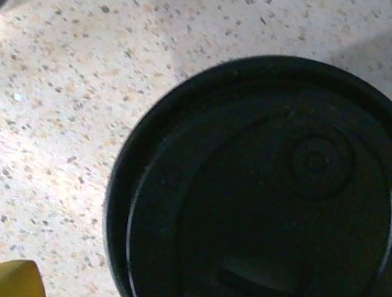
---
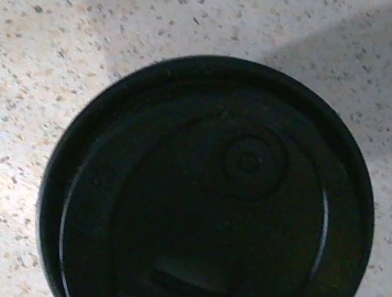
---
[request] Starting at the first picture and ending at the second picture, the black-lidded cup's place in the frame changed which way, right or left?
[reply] left
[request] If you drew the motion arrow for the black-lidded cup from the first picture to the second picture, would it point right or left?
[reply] left
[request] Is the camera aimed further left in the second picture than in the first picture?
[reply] no
